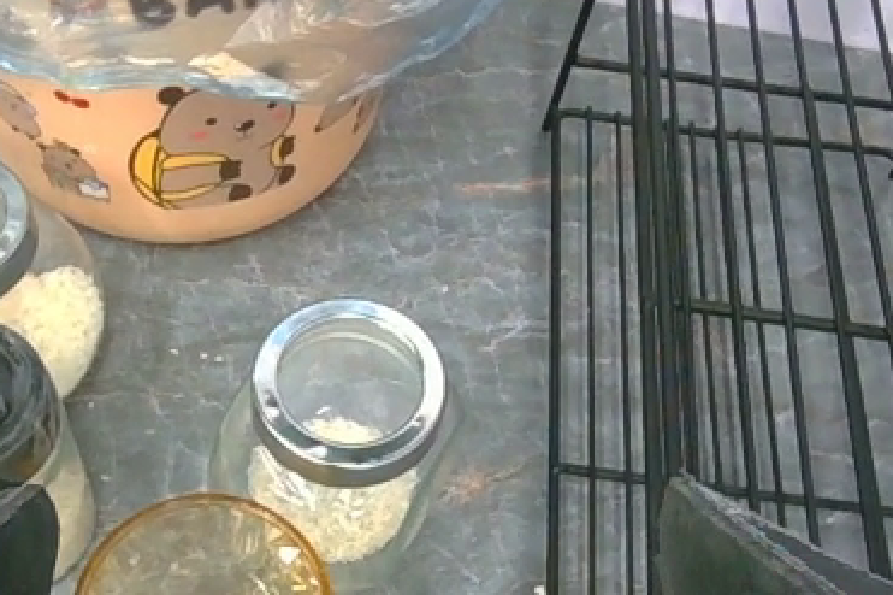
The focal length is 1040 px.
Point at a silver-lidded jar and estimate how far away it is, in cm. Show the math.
Location: (342, 413)
Edge pixels: (245, 385), (435, 484)
Size in the image = sqrt((435 - 245)**2 + (484 - 385)**2) = 214 px
Actual size ~ 7.7 cm
Depth = focal length * actual size / size in the image = 1040 * 7.7 / 214 = 37.4 cm
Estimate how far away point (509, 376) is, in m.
0.491
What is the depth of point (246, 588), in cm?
40.9
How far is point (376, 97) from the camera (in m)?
0.507
